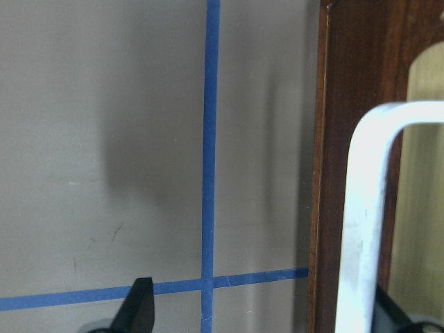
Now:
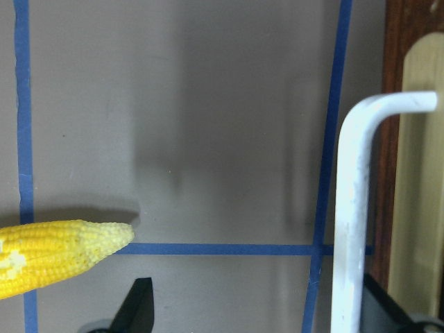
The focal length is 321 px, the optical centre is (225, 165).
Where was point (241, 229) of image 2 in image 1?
[117, 270]
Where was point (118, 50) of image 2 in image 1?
out of view
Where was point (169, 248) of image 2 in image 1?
[31, 300]
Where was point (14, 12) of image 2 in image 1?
out of view
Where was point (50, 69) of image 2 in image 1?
out of view
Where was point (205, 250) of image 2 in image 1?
[76, 297]
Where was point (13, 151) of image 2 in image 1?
out of view
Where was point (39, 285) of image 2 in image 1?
out of view
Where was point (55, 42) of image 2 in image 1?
out of view
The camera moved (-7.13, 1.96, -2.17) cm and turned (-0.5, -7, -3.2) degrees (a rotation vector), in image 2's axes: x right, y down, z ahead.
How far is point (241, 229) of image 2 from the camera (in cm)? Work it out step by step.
Same point in image 1: (117, 270)
Lens distortion: small
With the camera's turn undone = (117, 270) rotated by (0.5, 7, 3.2) degrees = (154, 259)
Disparity in x = 154 - 241 = -87 px
Pixels from centre = 154 - 225 = -71 px
Depth = (focal length × move right - pixels from centre × move ahead) / disparity = (321 × (-7.13) - (-71) × (-2.17)) / (-87) = (-2288.73 - 154.07) / (-87) = -2442.8 / (-87) = 28.1 cm
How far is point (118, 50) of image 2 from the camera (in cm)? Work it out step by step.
Same point in image 1: out of view, so can't triangulate
Estimated depth ≈ 24.4 cm
